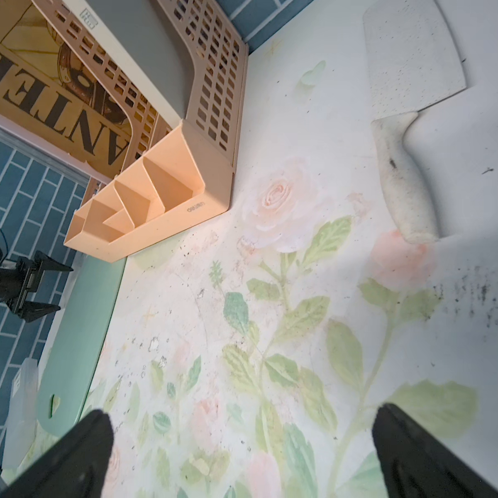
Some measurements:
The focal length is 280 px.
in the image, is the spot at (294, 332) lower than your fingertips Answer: No.
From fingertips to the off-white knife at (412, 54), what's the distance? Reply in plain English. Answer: Distance from the claw tips to the off-white knife at (412, 54) is estimated at 326mm.
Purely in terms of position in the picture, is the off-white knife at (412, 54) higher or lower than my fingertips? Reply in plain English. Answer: In the picture, the off-white knife at (412, 54) appears higher than the fingertips.
